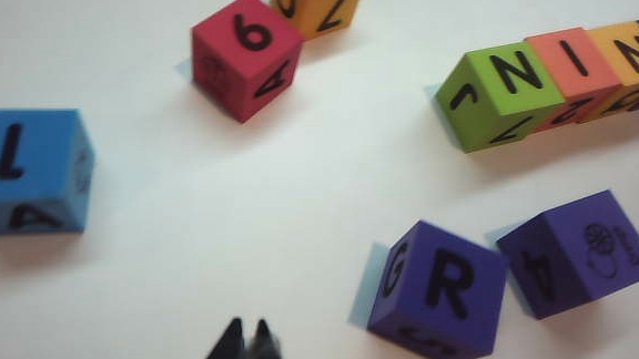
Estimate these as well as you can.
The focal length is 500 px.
In which direction, left or right, would the orange block at pixel (x=584, y=78) travel across the frame if it were taken away from the middle? Return JSON.

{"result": "right"}

Which direction, right or left, do you sweep the orange block at pixel (x=584, y=78) to get it farther from the gripper, as the camera sees it? Return JSON.

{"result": "right"}

Which sideways error, right or left from the camera's view, does the green block at pixel (x=500, y=92) have when the gripper is the reference? Return JSON.

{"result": "right"}

If the camera were level and pointing due north, would the green block at pixel (x=500, y=92) be toward the east or west? Return JSON.

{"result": "east"}

